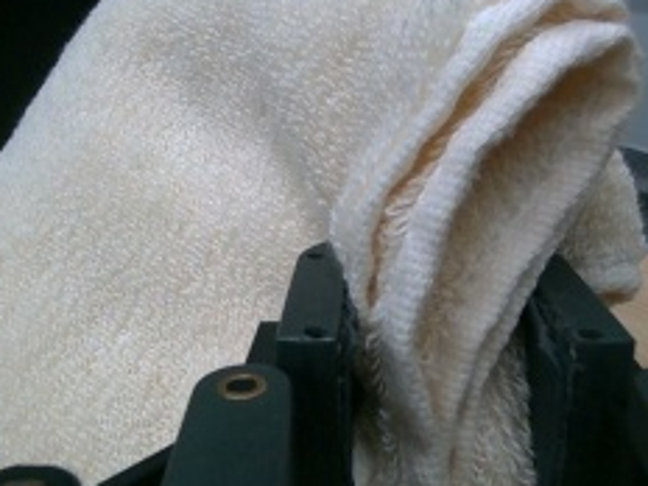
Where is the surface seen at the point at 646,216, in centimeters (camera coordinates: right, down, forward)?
(76.8, -6.3, 138.5)

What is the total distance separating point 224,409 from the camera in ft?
0.214

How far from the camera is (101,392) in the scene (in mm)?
121

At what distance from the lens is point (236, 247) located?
126 millimetres

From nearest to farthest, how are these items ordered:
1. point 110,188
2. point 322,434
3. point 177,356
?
1. point 322,434
2. point 177,356
3. point 110,188

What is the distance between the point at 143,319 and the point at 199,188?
0.031m

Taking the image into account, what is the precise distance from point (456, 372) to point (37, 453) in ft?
0.278

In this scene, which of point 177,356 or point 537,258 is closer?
point 537,258

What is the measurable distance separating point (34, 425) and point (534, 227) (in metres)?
0.102

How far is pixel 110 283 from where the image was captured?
5.34 inches

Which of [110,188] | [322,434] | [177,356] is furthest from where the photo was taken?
[110,188]

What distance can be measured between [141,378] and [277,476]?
7.1 centimetres

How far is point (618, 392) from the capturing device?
0.071 metres

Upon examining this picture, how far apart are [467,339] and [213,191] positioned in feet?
0.240

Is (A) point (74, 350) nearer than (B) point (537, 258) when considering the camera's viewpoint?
No

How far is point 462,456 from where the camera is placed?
0.082 m

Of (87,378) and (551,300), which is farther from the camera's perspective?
(87,378)

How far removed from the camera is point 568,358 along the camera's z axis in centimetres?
7.2

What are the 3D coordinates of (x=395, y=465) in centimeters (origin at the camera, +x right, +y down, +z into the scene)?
(1.0, 3.1, 8.4)

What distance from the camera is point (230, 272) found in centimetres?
12.4

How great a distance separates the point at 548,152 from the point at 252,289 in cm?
6.2

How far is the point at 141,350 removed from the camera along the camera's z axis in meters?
0.123

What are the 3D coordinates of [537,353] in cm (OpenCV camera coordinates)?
(2.9, 1.5, 8.0)
